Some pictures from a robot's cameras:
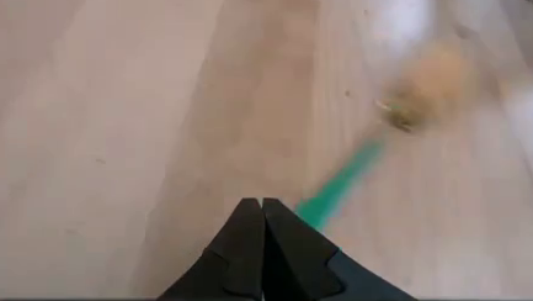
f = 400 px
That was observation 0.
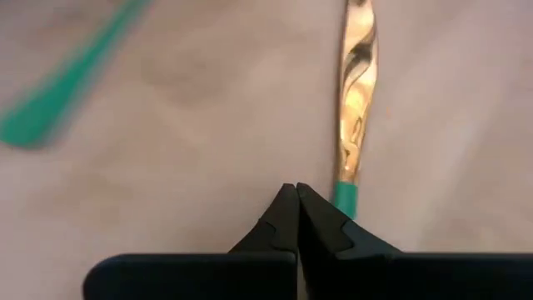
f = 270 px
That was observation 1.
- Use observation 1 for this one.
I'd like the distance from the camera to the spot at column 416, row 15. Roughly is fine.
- approx. 15cm
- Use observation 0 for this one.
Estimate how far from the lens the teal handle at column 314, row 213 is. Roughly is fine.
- approx. 13cm
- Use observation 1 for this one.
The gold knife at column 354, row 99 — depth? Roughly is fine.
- approx. 14cm
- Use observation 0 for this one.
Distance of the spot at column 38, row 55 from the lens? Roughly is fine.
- approx. 11cm
